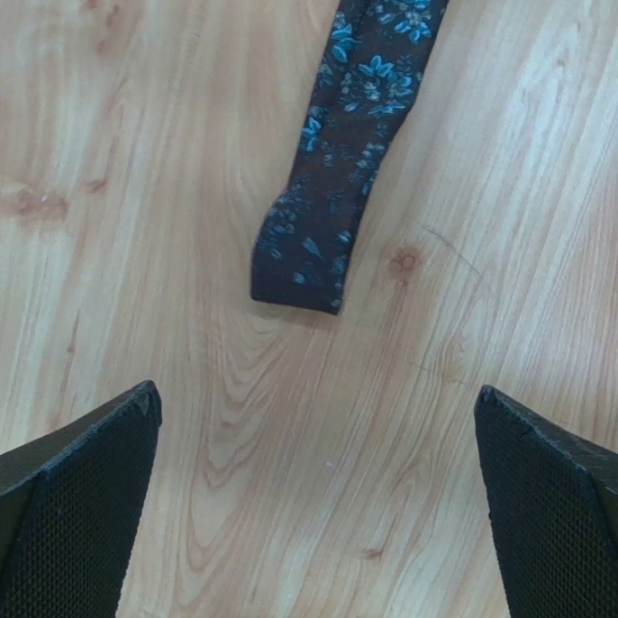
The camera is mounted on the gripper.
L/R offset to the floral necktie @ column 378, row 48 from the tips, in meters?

0.023 to the right

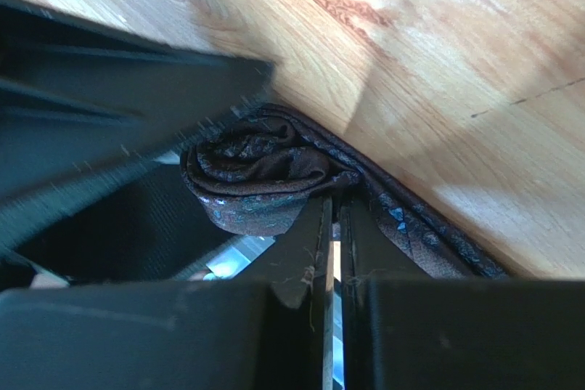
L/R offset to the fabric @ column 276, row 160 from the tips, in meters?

0.020 to the left

